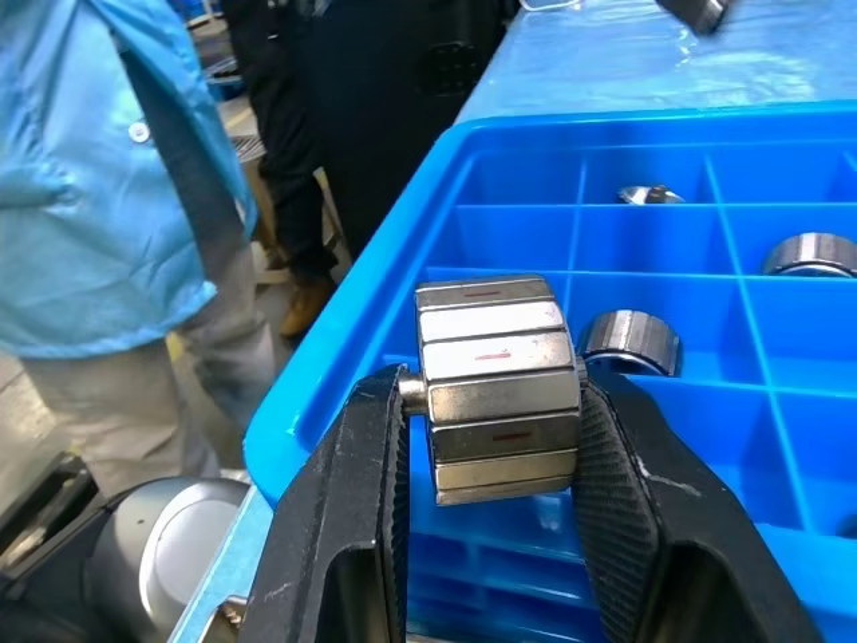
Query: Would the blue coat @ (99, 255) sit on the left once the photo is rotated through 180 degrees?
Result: no
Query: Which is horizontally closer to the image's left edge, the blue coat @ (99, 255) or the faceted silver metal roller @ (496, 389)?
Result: the blue coat
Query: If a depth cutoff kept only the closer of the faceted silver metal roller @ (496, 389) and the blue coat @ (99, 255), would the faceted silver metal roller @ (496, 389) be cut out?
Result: no
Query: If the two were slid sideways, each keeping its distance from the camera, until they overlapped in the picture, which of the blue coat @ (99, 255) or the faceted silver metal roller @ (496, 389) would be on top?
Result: the faceted silver metal roller
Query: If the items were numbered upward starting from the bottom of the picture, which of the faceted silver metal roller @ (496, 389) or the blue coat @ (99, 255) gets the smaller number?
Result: the faceted silver metal roller
